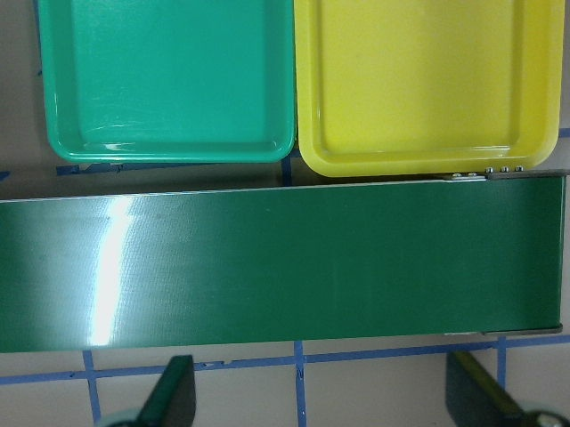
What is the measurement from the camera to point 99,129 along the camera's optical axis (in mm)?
441

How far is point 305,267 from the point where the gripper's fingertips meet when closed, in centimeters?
23.6

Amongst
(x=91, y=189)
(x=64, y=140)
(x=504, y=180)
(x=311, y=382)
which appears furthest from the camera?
(x=311, y=382)

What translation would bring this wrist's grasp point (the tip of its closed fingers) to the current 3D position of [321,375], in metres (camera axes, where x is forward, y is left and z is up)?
(0.326, -0.028, -0.133)

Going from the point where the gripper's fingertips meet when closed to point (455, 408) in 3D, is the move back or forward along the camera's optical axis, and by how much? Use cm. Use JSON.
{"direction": "back", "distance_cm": 2.3}

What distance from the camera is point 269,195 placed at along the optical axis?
1.266 feet

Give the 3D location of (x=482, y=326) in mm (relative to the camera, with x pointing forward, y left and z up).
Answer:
(403, -190, -111)

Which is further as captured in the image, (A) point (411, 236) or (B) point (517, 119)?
(B) point (517, 119)

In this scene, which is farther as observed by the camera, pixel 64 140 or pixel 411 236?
pixel 64 140

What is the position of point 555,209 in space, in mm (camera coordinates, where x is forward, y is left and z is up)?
(388, -252, 4)

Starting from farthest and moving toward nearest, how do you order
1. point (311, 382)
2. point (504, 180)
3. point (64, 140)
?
point (311, 382), point (64, 140), point (504, 180)

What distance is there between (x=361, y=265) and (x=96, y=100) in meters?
0.32

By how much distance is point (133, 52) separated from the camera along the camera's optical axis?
43.1 cm

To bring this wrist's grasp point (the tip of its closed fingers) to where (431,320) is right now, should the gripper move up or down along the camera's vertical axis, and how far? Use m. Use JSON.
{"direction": "down", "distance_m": 0.047}

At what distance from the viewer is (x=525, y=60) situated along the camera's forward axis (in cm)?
42.9

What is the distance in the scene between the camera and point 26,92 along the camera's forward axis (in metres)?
0.44

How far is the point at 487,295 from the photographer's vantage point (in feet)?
1.31

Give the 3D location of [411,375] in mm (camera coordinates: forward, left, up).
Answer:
(486, -147, -191)

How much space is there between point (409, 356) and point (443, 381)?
0.171ft

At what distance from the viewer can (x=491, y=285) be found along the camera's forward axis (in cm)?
39.8

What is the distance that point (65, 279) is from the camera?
0.40 meters

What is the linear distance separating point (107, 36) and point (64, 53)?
0.152ft

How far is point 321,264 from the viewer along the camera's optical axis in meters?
0.40

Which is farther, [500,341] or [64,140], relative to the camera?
[500,341]

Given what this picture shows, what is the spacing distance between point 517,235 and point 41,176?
0.49m

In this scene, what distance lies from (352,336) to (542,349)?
0.824 ft

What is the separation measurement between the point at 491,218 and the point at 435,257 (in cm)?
6.3
